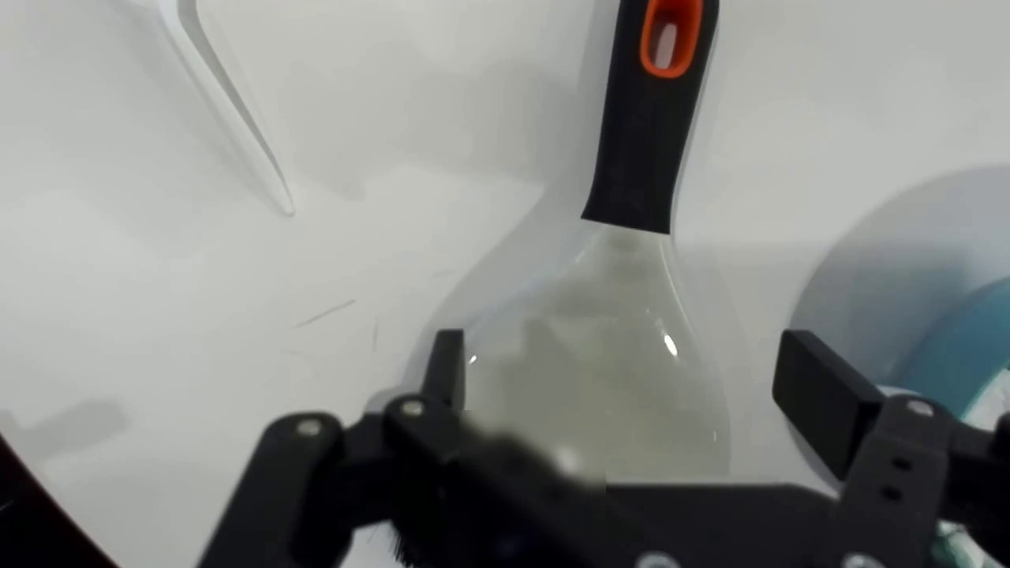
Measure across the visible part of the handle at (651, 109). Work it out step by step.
Physical size ≈ 3.5 cm
Edge pixels: (605, 102), (692, 117)
Apparent size = sqrt((692 - 605)^2 + (117 - 102)^2) = 88 px
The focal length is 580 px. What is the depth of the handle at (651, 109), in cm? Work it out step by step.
Distance from the camera = focal length * physical size / apparent size = 580 * 3.5 / 88 = 23.1 cm
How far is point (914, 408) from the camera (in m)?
0.114
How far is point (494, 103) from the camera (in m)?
0.247
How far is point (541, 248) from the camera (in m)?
0.262
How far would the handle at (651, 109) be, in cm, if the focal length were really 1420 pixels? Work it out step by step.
Distance from the camera = focal length * physical size / apparent size = 1420 * 3.5 / 88 = 56.5 cm
